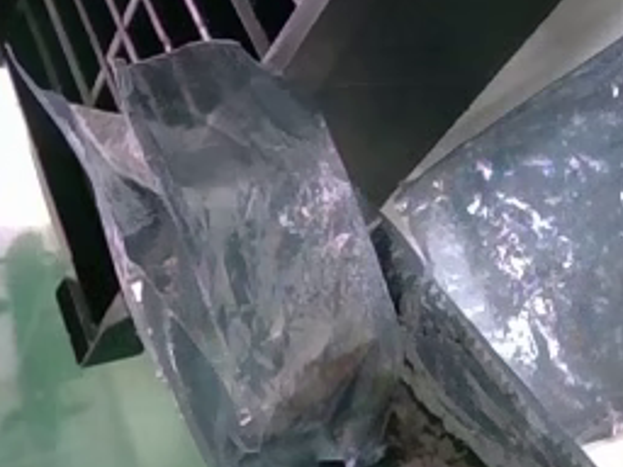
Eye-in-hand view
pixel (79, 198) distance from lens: 25.7in.
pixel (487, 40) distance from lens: 18.5in.
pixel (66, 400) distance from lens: 138.9in.
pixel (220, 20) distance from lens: 20.0in.
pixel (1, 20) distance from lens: 28.3in.
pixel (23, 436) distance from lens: 155.0in.
